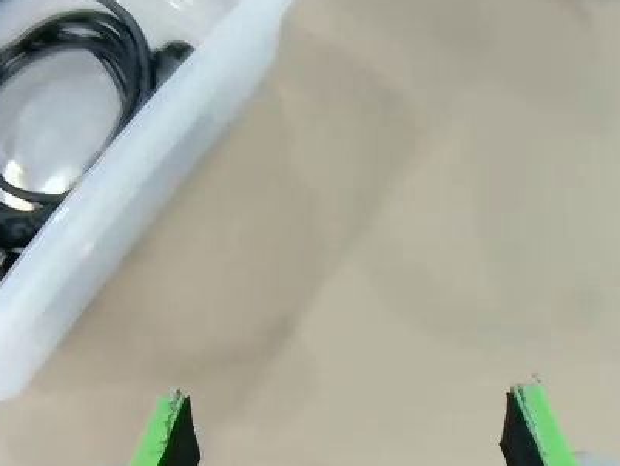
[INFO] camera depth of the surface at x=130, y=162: 23 centimetres.
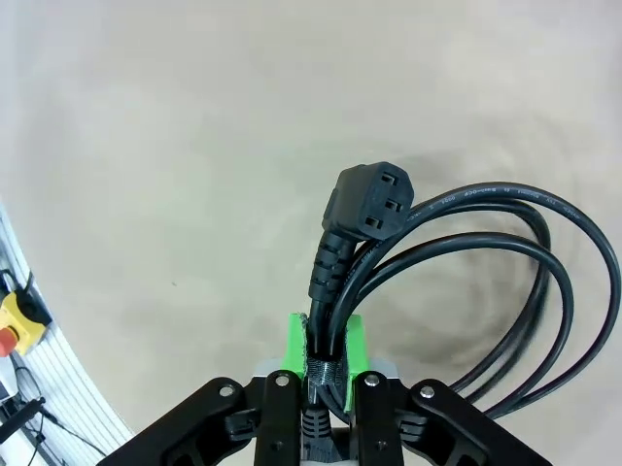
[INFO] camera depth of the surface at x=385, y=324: 20 centimetres.
